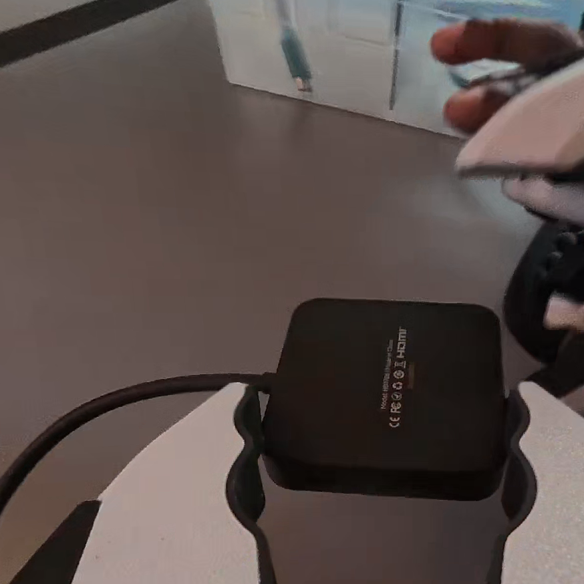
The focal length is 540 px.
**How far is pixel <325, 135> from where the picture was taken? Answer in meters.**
Approximately 0.44 meters.

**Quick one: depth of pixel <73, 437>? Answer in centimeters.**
Close to 25 centimeters.

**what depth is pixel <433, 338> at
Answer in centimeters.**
I'd estimate 14 centimeters.

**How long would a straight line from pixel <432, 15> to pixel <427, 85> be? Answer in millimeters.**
Straight line: 44 millimeters.

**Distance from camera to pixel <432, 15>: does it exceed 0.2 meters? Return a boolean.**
True

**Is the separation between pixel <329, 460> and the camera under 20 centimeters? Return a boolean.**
True

